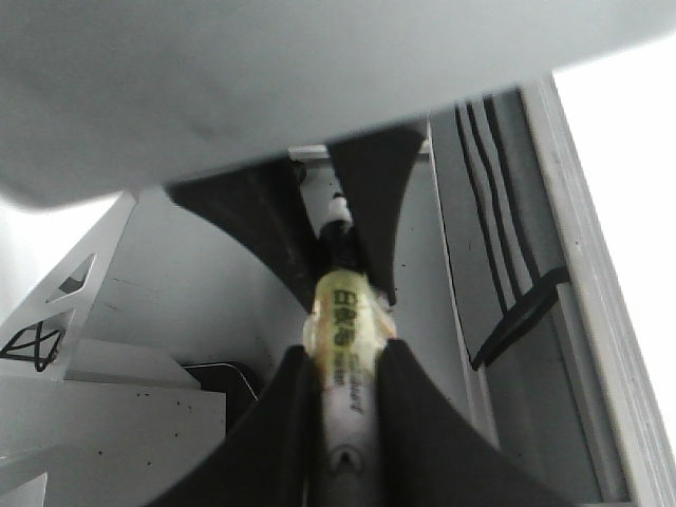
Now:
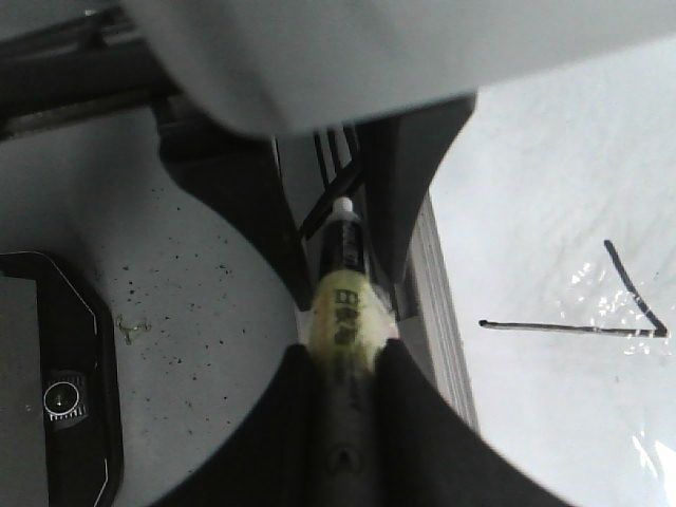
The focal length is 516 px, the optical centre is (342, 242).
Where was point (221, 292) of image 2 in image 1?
hidden
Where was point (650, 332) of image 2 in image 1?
out of view
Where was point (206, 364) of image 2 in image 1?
hidden
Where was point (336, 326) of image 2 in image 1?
moved
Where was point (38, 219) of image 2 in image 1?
[233, 330]
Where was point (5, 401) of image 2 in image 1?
out of view
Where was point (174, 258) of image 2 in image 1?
hidden
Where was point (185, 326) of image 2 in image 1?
hidden
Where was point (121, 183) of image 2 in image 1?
hidden
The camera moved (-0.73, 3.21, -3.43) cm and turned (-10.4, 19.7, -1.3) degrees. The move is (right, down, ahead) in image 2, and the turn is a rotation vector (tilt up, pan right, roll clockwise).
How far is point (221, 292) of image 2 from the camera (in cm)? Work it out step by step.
Same point in image 1: hidden, so can't triangulate
Estimated depth ≈ 107.3 cm
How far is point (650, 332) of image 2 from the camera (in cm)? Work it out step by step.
Same point in image 1: out of view, so can't triangulate
Estimated depth ≈ 23.2 cm
